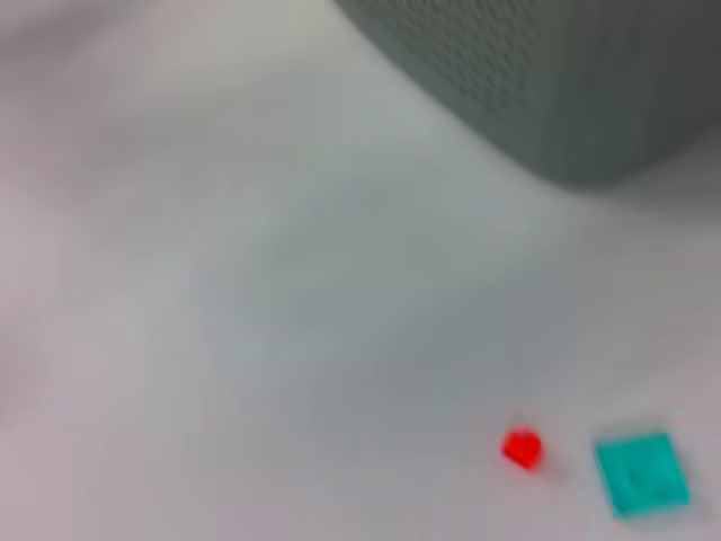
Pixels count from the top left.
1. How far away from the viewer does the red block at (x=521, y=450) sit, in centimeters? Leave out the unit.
31.6
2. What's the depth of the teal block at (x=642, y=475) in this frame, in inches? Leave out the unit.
11.9
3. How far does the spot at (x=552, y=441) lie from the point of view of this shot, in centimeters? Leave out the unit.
31.6
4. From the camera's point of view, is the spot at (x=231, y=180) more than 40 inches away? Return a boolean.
False
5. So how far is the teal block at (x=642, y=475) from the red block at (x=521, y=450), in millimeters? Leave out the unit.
52
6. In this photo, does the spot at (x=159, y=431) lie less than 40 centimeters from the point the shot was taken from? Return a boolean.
True
